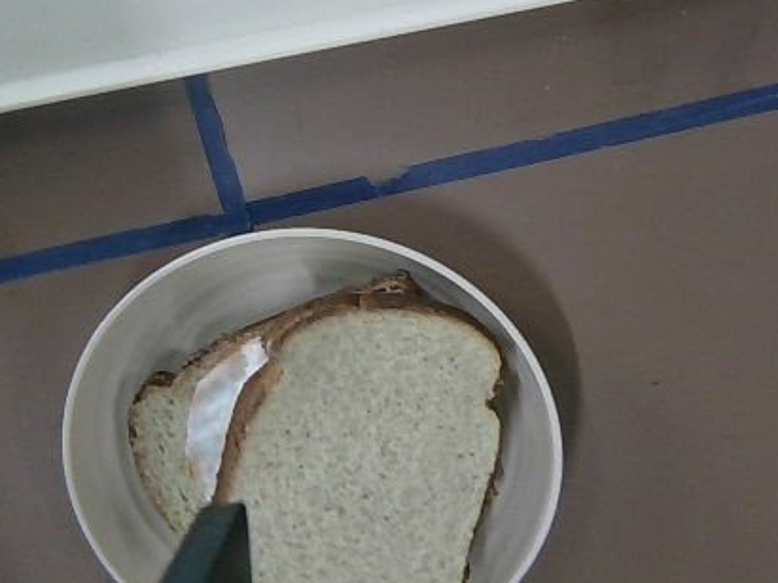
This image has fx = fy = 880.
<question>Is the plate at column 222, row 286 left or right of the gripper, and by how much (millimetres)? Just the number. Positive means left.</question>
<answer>+102</answer>
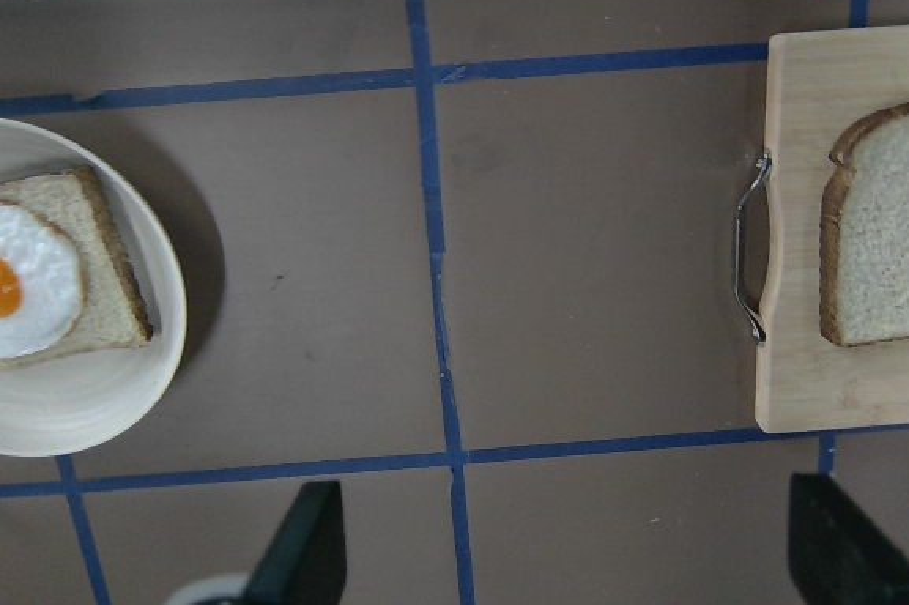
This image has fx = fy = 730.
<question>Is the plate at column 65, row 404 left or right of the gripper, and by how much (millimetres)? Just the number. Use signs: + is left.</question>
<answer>+281</answer>
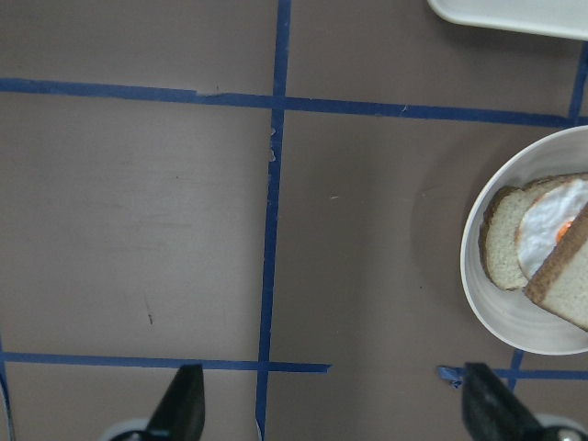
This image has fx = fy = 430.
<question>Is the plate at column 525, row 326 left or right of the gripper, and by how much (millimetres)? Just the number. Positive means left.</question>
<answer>-194</answer>
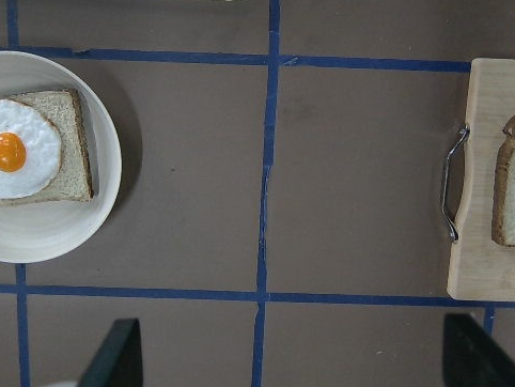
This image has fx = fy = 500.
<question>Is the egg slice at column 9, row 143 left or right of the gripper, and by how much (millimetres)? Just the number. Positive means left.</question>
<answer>+233</answer>
